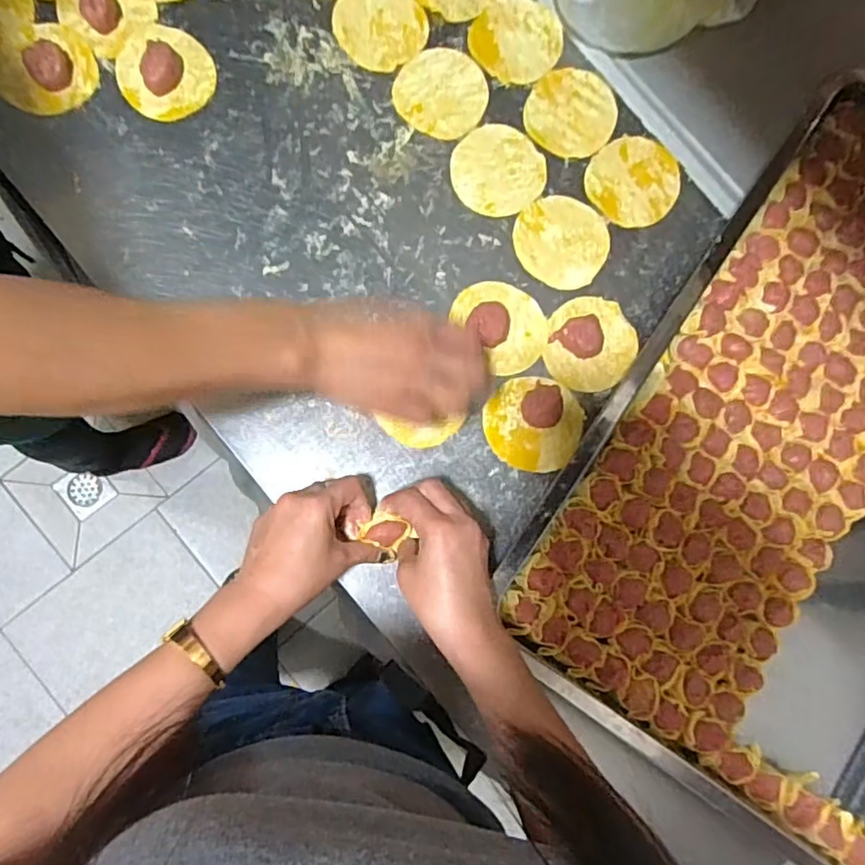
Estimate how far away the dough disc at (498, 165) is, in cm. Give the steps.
Edge pixels: (449, 171), (547, 171)
True size ≈ 8.7 cm
Size in the image = 547 - 449 = 98 px
Focal length ≈ 610 px
Depth = focal length · true size / size in the image = 610 · 8.7 / 98 = 54.2 cm
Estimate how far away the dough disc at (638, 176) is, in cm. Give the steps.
Edge pixels: (583, 182), (681, 182)
True size ≈ 9.0 cm
Size in the image = 681 - 583 = 98 px
Depth = focal length · true size / size in the image = 610 · 9.0 / 98 = 56.0 cm
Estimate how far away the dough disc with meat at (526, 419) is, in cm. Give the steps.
Edge pixels: (481, 423), (584, 423)
True size ≈ 8.7 cm
Size in the image = 584 - 481 = 103 px
Depth = focal length · true size / size in the image = 610 · 8.7 / 103 = 51.5 cm
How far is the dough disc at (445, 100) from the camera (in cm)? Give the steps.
Edge pixels: (391, 95), (489, 95)
True size ≈ 8.8 cm
Size in the image = 489 - 391 = 98 px
Depth = focal length · true size / size in the image = 610 · 8.8 / 98 = 54.8 cm
